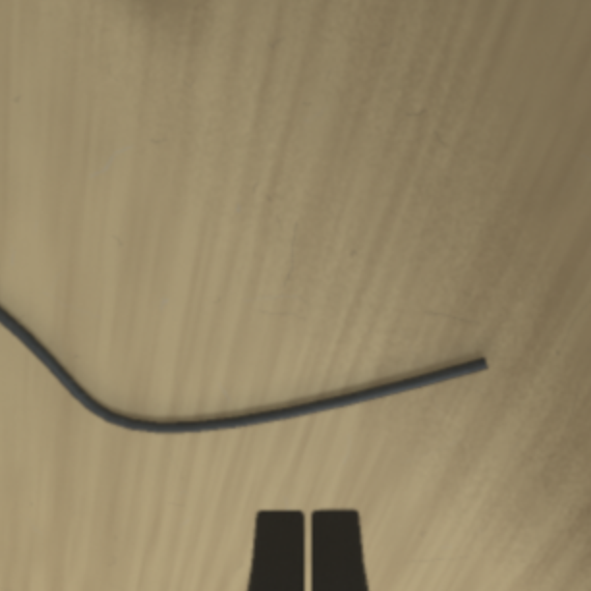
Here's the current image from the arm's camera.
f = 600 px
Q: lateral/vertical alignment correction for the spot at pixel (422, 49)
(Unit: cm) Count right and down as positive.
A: [3.3, -6.5]
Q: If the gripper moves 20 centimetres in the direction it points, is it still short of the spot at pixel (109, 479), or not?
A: nope
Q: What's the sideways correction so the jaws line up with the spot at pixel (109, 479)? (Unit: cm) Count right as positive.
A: -8.3
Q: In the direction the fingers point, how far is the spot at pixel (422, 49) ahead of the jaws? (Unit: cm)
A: 11.7
